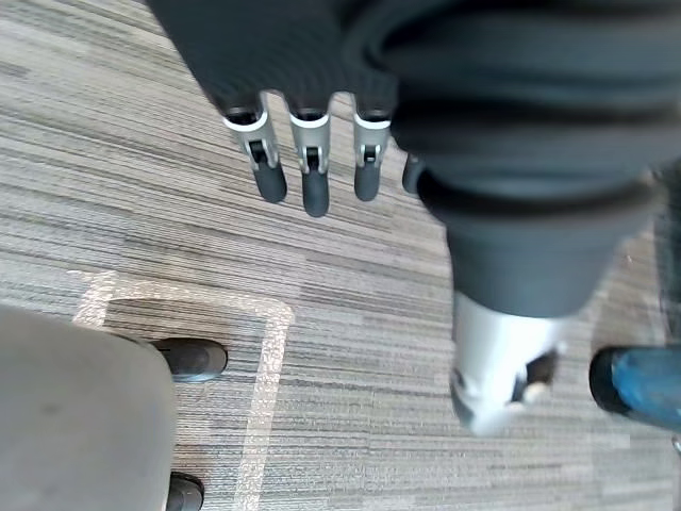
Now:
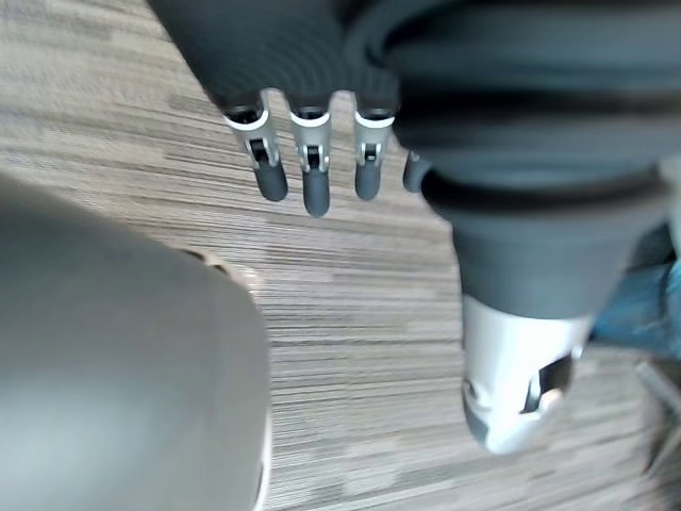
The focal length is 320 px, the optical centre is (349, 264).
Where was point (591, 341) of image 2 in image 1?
[627, 412]
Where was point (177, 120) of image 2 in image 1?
[233, 157]
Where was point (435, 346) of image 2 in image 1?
hidden
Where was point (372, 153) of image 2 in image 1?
on the gripper
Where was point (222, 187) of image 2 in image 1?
[268, 223]
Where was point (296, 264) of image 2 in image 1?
[329, 303]
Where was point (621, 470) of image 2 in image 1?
out of view
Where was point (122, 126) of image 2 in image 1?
[184, 158]
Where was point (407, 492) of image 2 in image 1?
out of view
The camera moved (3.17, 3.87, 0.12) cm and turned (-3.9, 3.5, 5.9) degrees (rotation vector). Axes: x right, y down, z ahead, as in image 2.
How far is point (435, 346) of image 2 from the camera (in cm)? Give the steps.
Match in image 1: hidden, so can't triangulate
Estimated depth ≈ 70.6 cm
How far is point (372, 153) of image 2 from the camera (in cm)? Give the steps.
Match in image 1: it moves with the camera, so can't triangulate
Estimated depth ≈ 15.3 cm
